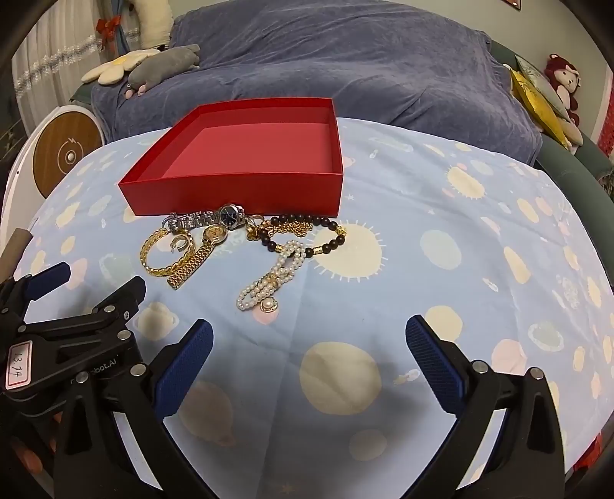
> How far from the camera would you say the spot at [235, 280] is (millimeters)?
182 millimeters
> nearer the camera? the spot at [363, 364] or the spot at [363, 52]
the spot at [363, 364]
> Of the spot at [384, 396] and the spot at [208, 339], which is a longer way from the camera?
the spot at [384, 396]
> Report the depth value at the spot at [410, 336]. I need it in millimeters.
107 millimeters
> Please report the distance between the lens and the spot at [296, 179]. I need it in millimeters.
197 millimeters
